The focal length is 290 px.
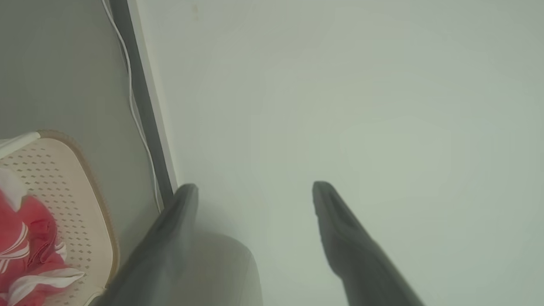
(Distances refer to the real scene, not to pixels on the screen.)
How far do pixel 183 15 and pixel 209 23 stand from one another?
67 mm

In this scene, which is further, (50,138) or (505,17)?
(505,17)

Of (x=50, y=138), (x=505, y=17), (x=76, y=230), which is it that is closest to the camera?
(x=50, y=138)

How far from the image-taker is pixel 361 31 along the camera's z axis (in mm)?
642

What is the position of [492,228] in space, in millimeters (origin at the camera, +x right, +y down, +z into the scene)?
(623, 212, 797)

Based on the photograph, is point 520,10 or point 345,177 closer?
point 520,10

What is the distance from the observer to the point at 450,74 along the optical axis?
25.55 inches

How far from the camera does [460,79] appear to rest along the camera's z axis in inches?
25.59

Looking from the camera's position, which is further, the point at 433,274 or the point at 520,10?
the point at 433,274

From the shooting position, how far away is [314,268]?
98.2cm

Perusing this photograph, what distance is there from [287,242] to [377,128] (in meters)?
0.476

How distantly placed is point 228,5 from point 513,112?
2.281 ft

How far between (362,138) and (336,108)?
0.106 m

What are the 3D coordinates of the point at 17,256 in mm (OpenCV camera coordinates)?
(-365, 148, 376)

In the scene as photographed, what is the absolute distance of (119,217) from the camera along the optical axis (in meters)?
0.717

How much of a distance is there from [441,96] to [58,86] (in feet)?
2.688

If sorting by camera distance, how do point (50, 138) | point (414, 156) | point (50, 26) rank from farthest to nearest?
point (414, 156), point (50, 26), point (50, 138)

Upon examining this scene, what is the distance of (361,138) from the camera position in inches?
29.52

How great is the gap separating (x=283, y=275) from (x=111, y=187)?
2.186ft

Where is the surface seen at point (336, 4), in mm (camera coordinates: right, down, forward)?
(138, -316, 628)

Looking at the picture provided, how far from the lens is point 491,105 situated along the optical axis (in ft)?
2.174

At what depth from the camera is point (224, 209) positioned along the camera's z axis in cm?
93.4

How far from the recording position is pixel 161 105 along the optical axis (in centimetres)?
80.2
